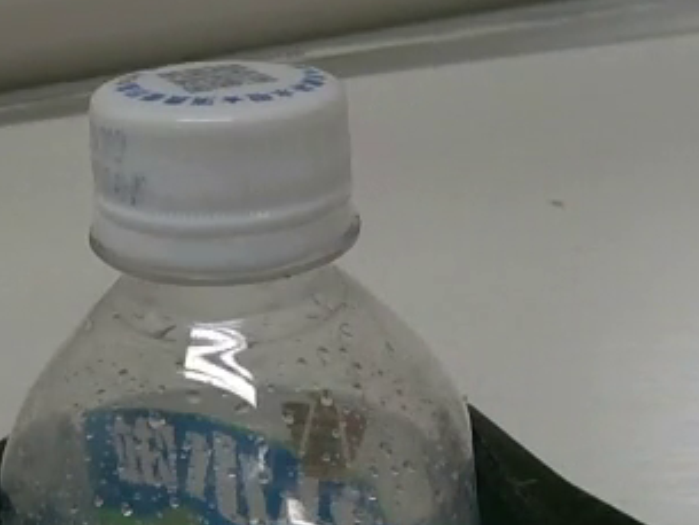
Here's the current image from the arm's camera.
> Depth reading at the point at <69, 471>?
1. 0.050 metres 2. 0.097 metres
2
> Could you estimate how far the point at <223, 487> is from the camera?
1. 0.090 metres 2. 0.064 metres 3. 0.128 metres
1
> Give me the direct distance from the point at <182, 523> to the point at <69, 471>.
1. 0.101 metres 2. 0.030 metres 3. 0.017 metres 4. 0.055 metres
3
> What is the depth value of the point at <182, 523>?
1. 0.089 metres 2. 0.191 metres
1
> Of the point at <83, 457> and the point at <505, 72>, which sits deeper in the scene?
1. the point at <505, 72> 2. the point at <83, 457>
1
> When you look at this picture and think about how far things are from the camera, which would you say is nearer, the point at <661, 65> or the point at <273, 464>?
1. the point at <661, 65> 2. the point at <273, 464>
2
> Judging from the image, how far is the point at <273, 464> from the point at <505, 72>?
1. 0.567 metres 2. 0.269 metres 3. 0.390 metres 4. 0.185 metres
1
